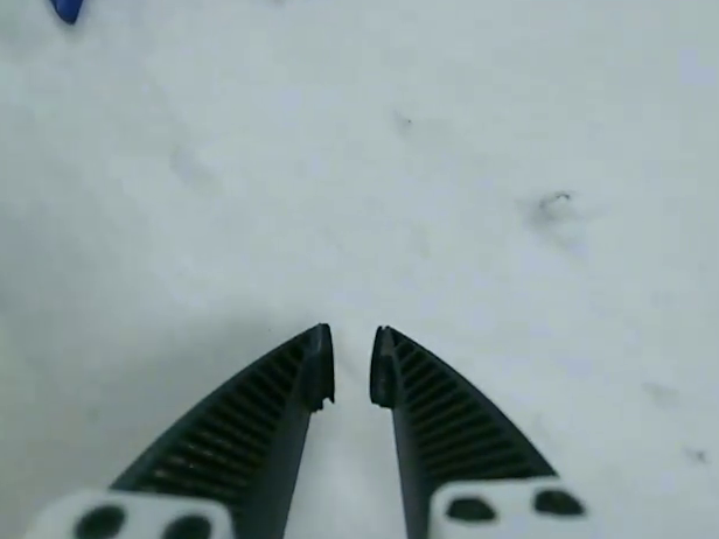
Prompt: Find the distance between pixel [675, 137] and the camera.
Response: Estimated at 0.15 m.

Prompt: Give an estimate of the distance between pixel [6, 188] and pixel [426, 182].
Response: Looks like 0.12 m.

Prompt: Estimate how far from the lens pixel [385, 148] is.
Response: The camera is 0.15 m from pixel [385, 148].

Prompt: Give me the direct distance from pixel [385, 148] to pixel [333, 522].
Response: Straight line: 0.11 m.

Prompt: Pixel [675, 137] and pixel [119, 41]: distance?
Response: That's roughly 0.16 m.

Prompt: Checking: how far is pixel [426, 182] from my camera right now?
Response: Around 0.15 m.

Prompt: Where along the depth axis is pixel [650, 490], counting from the camera?
Response: I'd estimate 0.16 m.

Prompt: Find the distance between pixel [333, 522] and the camera.
Response: Its depth is about 0.16 m.

